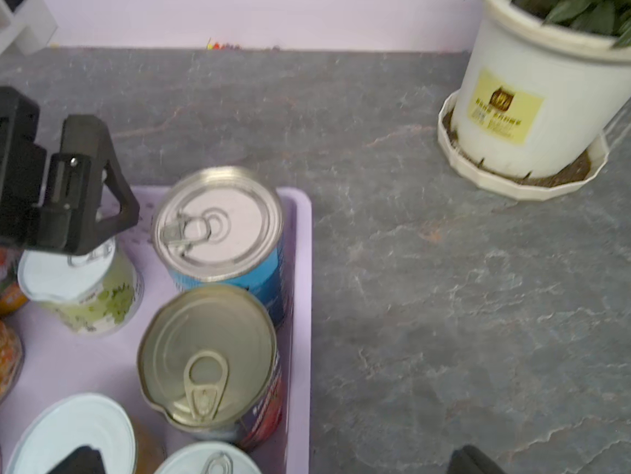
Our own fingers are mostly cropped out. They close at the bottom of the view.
The lilac basket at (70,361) is how far from the camera in cm? Return JSON. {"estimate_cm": 30.9}
can u tell if the lilac basket is left or right of gripper
Return JSON. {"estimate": "left"}
